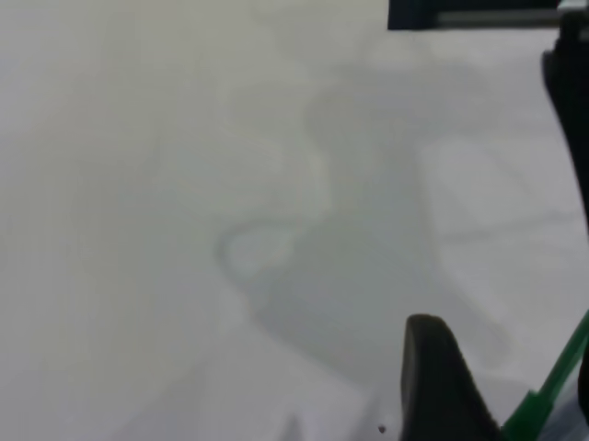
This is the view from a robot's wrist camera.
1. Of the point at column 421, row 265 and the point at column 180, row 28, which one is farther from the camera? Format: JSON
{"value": "point at column 180, row 28"}
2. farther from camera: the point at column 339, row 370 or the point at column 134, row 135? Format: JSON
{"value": "point at column 134, row 135"}
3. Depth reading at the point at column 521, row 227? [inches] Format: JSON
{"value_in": 14.1}
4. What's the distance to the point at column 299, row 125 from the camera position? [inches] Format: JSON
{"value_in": 14.9}
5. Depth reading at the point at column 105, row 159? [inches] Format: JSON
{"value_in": 14.3}
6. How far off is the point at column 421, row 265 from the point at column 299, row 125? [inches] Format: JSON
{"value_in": 4.9}
